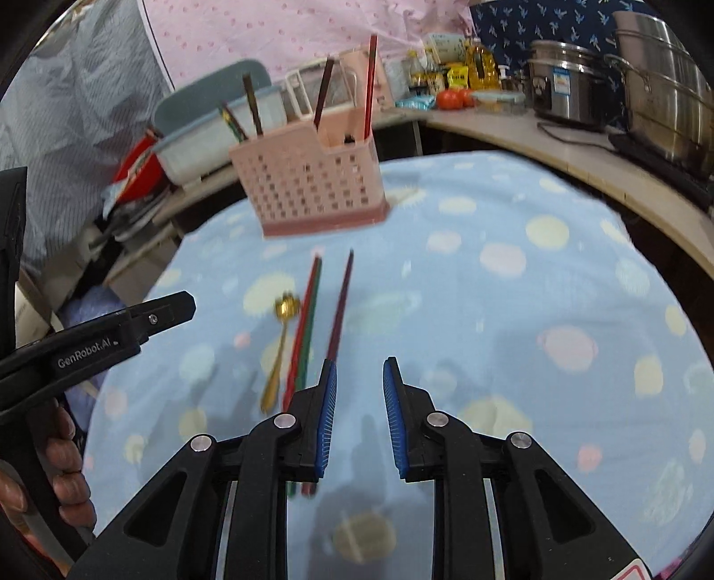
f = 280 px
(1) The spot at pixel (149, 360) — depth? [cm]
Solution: around 25.9 centimeters
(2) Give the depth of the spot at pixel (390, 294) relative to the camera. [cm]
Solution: around 24.3 centimeters
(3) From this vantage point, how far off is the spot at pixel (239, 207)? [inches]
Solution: around 21.3 inches
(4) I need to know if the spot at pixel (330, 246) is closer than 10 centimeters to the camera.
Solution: no
